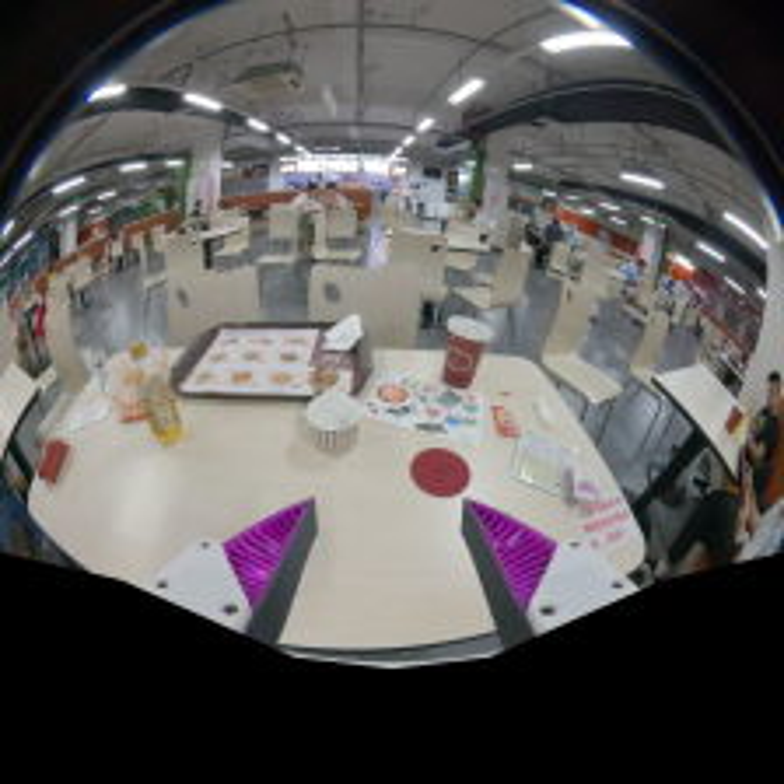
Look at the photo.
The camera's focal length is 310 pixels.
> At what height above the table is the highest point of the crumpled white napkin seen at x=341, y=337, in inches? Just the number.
1.6
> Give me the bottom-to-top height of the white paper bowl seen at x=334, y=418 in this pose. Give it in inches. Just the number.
2.2
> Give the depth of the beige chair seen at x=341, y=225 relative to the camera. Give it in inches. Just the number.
143.6
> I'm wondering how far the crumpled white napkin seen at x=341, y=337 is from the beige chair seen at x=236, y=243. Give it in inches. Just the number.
134.8
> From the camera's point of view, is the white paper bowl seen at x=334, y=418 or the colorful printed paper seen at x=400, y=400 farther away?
colorful printed paper
